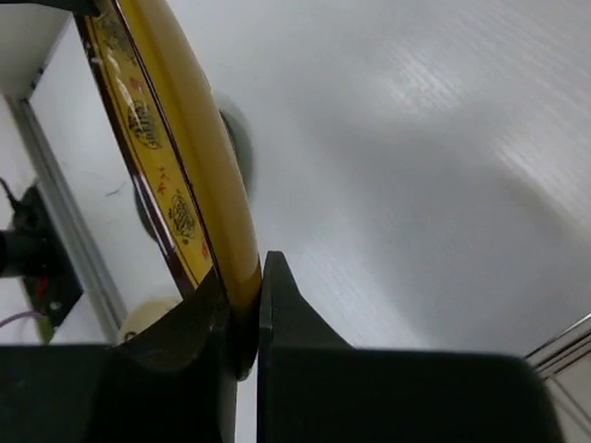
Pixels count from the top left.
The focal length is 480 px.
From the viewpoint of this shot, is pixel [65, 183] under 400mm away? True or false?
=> false
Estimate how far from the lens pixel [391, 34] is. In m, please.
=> roughly 0.364m
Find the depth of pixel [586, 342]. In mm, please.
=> roughly 279mm
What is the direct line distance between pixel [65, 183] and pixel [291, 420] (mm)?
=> roughly 666mm
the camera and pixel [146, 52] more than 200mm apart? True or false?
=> false
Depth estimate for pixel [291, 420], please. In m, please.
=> roughly 0.031m
